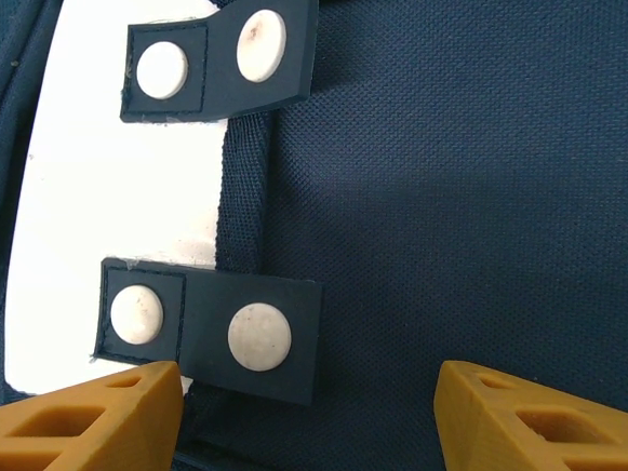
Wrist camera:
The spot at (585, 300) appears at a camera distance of 0.091 meters.
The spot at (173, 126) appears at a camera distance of 0.104 meters.
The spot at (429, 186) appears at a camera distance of 0.099 meters.
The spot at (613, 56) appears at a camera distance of 0.091 meters.
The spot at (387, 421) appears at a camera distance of 0.103 meters.
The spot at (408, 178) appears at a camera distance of 0.100 meters.
